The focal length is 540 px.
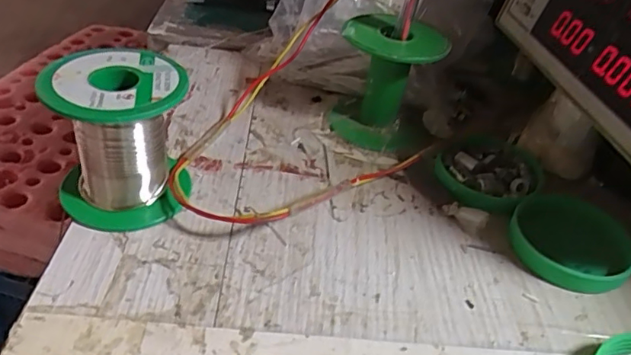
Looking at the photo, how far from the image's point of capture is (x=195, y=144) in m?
0.342

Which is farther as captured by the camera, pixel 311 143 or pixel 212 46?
pixel 212 46

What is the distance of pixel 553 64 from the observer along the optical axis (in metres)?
0.324

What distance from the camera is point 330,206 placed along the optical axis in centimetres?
31.3

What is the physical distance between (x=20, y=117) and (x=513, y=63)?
706 millimetres

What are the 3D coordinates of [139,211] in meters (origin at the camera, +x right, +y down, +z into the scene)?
(-0.094, 0.018, 0.288)

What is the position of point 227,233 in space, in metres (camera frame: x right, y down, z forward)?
(-0.046, 0.029, 0.284)

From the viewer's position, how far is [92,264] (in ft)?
0.849

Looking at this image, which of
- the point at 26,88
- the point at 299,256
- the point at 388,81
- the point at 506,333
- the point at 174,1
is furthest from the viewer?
the point at 26,88

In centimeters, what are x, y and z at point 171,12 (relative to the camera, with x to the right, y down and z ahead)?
(-13.1, -14.9, 48.8)

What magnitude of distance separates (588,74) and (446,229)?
0.116m

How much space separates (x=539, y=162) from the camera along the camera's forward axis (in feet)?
1.169

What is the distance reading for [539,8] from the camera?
1.138ft

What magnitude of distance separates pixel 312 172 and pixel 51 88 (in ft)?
0.505

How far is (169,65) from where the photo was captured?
276 mm

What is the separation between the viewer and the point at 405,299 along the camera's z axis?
26.7 cm

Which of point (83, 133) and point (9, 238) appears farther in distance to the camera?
point (9, 238)

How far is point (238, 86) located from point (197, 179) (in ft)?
0.384

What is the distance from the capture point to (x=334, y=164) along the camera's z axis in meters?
0.347

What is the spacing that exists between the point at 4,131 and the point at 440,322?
2.434 feet

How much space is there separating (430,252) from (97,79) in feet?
0.632

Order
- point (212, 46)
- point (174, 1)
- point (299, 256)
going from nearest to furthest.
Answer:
point (299, 256) → point (212, 46) → point (174, 1)

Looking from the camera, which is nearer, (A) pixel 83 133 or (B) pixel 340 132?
(A) pixel 83 133
